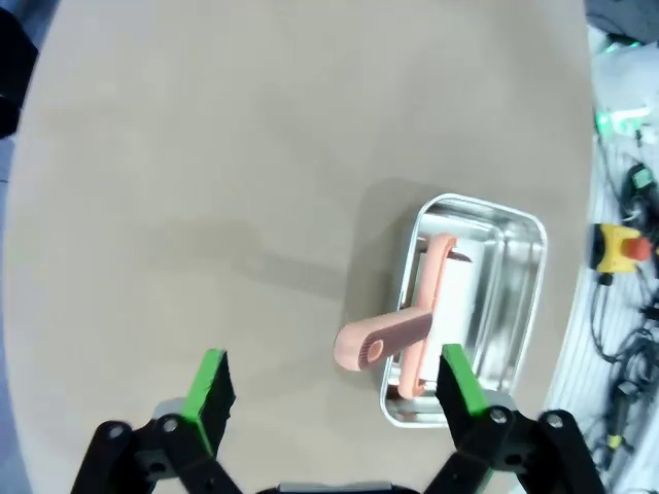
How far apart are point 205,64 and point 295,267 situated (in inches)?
7.22

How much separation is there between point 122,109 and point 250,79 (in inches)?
4.33

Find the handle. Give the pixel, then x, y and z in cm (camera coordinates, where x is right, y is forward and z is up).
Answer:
(386, 341), at (3.3, 20.8, -5.1)

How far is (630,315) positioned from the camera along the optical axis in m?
0.559

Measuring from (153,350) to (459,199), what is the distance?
0.270m

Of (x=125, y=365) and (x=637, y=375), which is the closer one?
(x=125, y=365)

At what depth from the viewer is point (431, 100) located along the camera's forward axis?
304mm

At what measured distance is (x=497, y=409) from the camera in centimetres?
9.3

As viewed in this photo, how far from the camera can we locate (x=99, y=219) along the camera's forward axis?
265 mm

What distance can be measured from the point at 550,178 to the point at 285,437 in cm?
36.3

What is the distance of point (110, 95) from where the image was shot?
10.06 inches

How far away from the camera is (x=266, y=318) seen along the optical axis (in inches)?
11.71

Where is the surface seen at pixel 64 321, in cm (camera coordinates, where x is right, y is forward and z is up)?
(-23.0, 26.5, -6.0)

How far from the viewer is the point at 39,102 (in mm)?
241

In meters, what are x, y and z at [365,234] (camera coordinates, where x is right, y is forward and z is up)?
(0.030, 0.305, 0.015)

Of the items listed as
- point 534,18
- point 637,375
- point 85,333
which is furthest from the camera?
point 637,375

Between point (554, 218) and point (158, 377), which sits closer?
point (158, 377)

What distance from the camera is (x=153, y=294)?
279 millimetres
